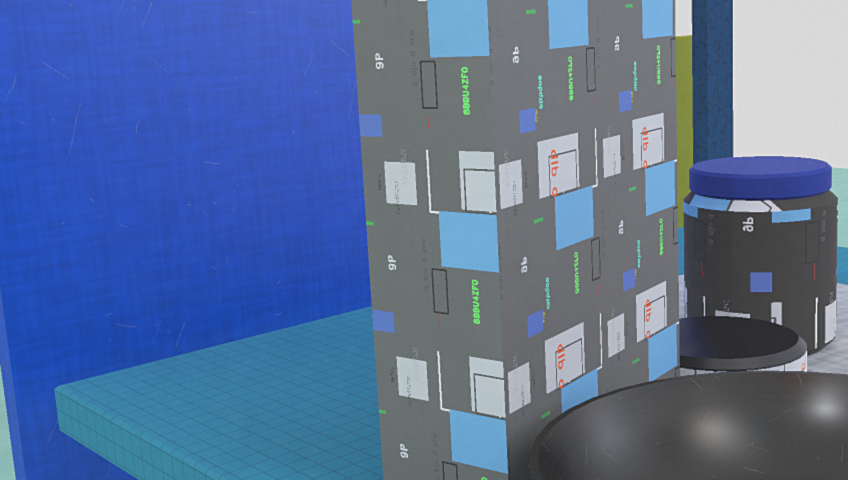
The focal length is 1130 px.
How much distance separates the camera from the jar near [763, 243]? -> About 62.3 centimetres.
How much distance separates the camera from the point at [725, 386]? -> About 46.9 centimetres.
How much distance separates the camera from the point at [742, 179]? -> About 62.3 centimetres.
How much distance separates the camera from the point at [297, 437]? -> About 56.5 centimetres.
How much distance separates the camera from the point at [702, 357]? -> About 54.1 centimetres.
